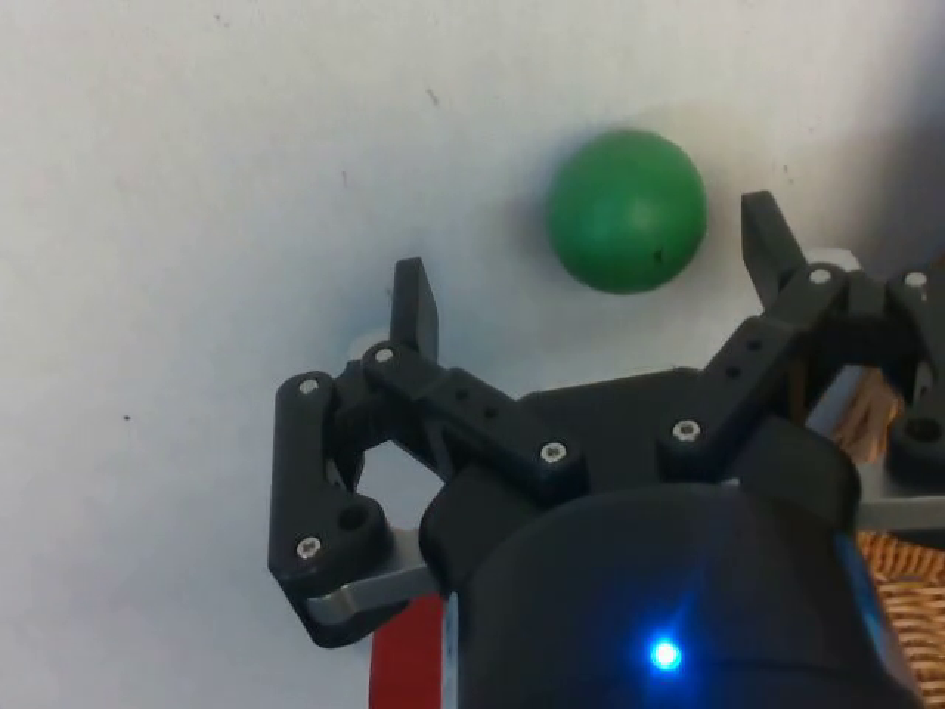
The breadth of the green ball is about 42 millimeters.
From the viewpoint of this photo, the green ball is 227 millimeters away.
